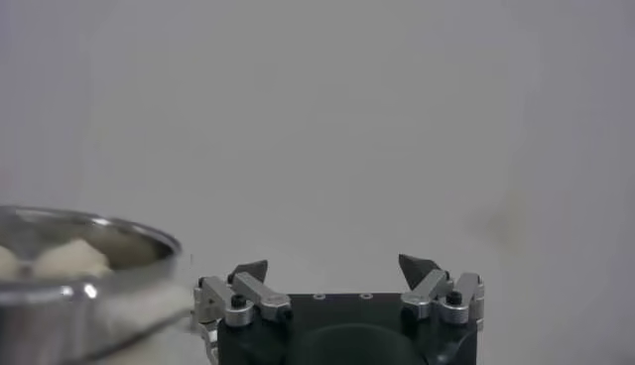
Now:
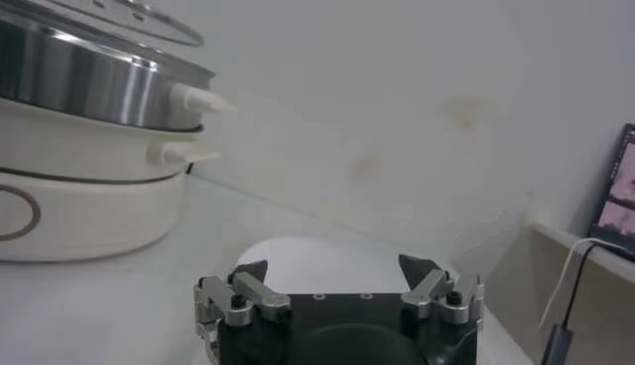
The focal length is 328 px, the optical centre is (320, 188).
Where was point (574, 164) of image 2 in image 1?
out of view
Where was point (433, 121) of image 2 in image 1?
[465, 240]
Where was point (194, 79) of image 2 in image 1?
[135, 281]
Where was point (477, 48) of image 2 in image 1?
[499, 150]
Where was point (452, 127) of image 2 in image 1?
[491, 244]
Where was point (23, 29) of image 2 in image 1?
out of view
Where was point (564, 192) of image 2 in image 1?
out of view
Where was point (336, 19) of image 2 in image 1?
[333, 146]
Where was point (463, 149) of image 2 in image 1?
[512, 269]
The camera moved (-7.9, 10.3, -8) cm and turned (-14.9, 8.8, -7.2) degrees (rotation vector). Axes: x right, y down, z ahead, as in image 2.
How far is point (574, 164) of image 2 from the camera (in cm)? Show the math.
In image 1: out of view, so can't triangulate
Estimated depth ~ 70.0 cm
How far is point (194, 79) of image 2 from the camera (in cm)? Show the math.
In image 1: (135, 281)
Lens distortion: small
Corrected for the turn = (135, 281) rotated by (14.9, -8.8, 7.2) degrees = (63, 170)
Disparity in x = 63 - 194 = -131 px
Pixels from centre = 63 - 320 = -257 px
Depth = (focal length * move right - pixels from centre * move ahead) / disparity = (328 * (-7.9) - (-257) * (-8)) / (-131) = (-2591.2 - 2056) / (-131) = -4647.2 / (-131) = 35.5 cm
